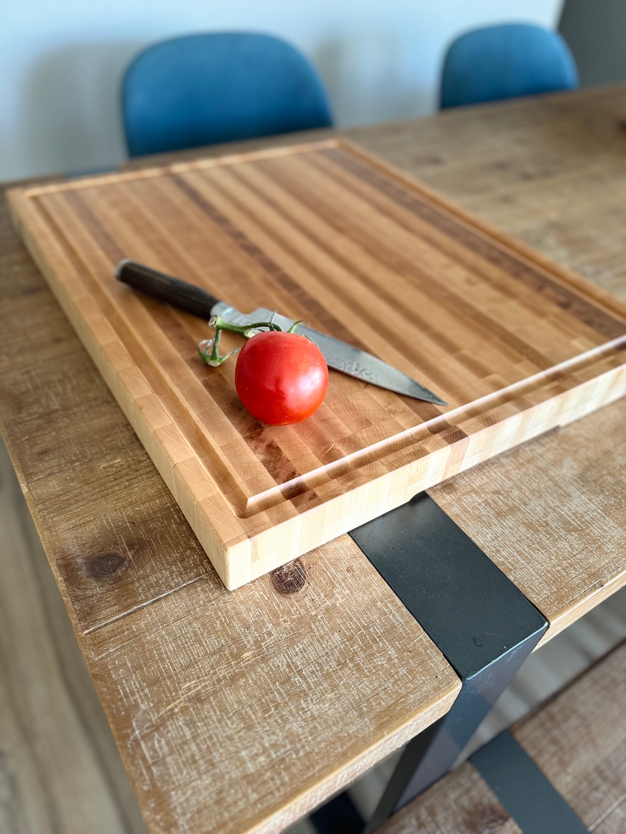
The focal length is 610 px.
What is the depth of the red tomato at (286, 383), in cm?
54.3
